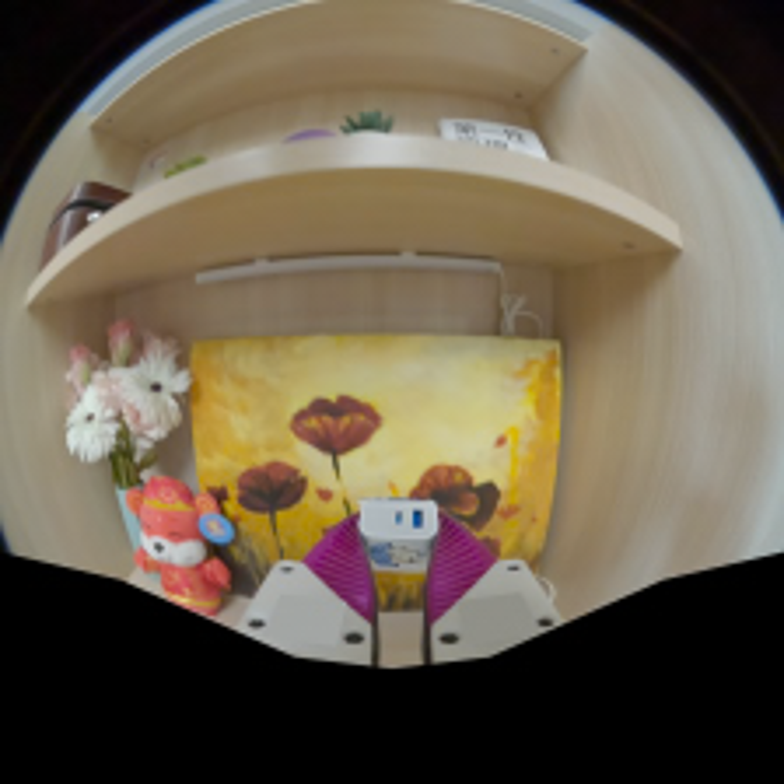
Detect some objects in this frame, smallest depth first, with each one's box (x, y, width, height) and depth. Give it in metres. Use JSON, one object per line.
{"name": "pink flower", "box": [122, 402, 42, 39], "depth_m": 0.292}
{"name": "red plush toy", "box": [126, 476, 108, 140], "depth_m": 0.302}
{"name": "white flower", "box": [119, 346, 73, 95], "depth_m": 0.319}
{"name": "pink flower", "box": [140, 332, 38, 25], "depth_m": 0.327}
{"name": "white flower", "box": [133, 434, 21, 28], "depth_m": 0.329}
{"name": "yellow flower painting", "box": [192, 336, 368, 259], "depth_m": 0.364}
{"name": "white light bar", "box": [196, 256, 304, 28], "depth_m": 0.365}

